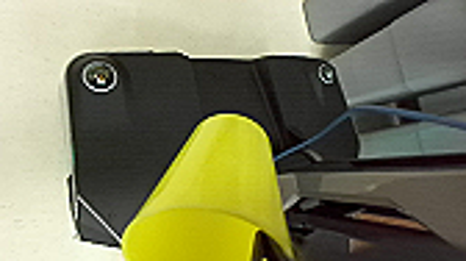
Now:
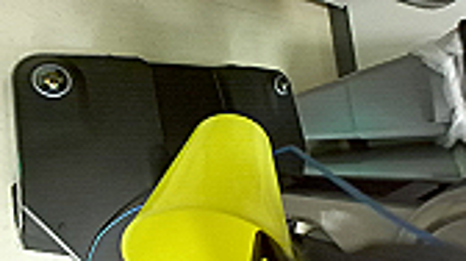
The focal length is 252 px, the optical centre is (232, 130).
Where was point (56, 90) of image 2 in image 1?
[104, 84]
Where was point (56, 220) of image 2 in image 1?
[106, 209]
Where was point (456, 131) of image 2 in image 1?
out of view
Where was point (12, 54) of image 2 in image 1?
[68, 62]
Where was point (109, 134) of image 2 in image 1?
[152, 126]
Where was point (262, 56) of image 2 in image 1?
[302, 50]
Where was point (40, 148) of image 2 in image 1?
[90, 140]
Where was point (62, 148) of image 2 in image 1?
[110, 140]
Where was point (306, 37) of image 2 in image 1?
hidden
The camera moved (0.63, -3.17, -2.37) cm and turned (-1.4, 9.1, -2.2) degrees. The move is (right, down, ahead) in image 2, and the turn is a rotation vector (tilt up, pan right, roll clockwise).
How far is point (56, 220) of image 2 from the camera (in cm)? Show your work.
In image 1: (106, 209)
Lens distortion: small
Corrected for the turn = (106, 209) rotated by (1.4, -9.1, 2.2) degrees = (49, 204)
Shift in y = 204 - 220 = -16 px
Pixels from centre = 204 - 130 = 74 px
Depth = (focal length · move down - pixels from centre · move ahead) / shift = (252 · (-3.17) - 74 · (-2.37)) / (-16) = (-798.84 - (-175.38)) / (-16) = -623.46 / (-16) = 39.0 cm
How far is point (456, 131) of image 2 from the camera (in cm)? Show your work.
In image 1: out of view, so can't triangulate
Depth ≈ 61.8 cm
